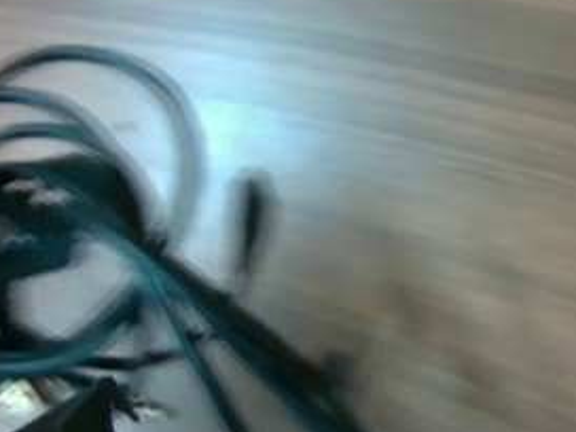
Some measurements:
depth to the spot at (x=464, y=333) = 347 millimeters
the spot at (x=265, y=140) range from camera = 420 millimeters
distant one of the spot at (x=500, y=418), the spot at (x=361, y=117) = the spot at (x=361, y=117)
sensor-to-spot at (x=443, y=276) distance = 358 millimeters
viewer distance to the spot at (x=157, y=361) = 401 millimeters
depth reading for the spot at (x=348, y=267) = 380 millimeters
